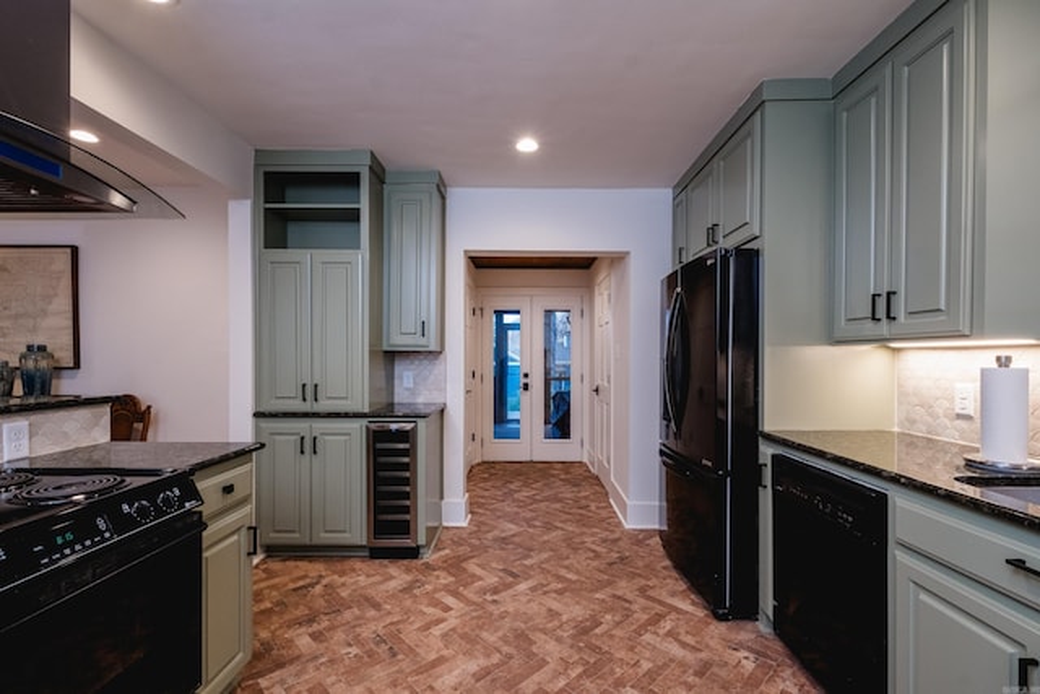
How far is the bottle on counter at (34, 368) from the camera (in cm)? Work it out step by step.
Edges: (36, 344), (36, 398)
Actual size: about 26.4 cm
Apparent size = 398 - 344 = 54 px
Focal length: about 510 px
Depth = focal length * actual size / apparent size = 510 * 26.4 / 54 = 249.3 cm
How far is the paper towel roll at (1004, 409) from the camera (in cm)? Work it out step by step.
Edges: (1005, 366), (1005, 464)
Actual size: about 30.7 cm
Apparent size = 464 - 366 = 98 px
Depth = focal length * actual size / apparent size = 510 * 30.7 / 98 = 159.8 cm
